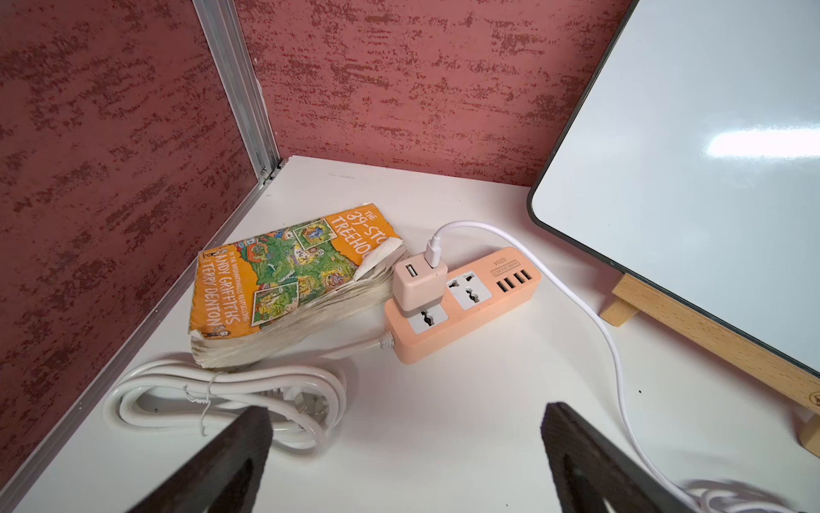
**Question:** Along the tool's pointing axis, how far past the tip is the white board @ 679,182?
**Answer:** ~17.6 centimetres

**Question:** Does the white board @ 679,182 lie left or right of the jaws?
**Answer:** Right

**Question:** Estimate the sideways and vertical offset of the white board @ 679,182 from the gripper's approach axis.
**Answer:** Right 22.7 centimetres, up 3.0 centimetres

